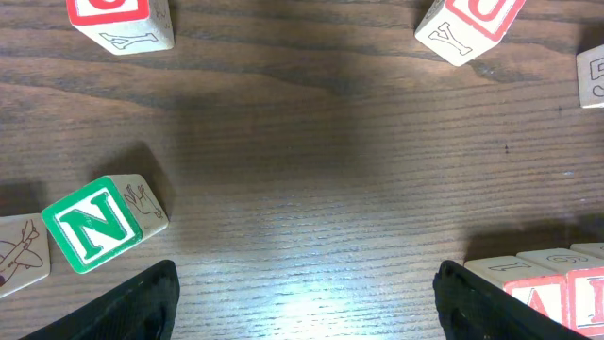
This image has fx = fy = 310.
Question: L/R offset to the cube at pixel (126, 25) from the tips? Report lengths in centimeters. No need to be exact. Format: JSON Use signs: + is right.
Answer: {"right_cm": -7}

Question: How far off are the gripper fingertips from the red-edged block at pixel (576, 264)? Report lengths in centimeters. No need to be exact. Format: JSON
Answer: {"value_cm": 14}

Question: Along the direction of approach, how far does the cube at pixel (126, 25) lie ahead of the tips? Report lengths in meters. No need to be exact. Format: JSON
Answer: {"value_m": 0.06}

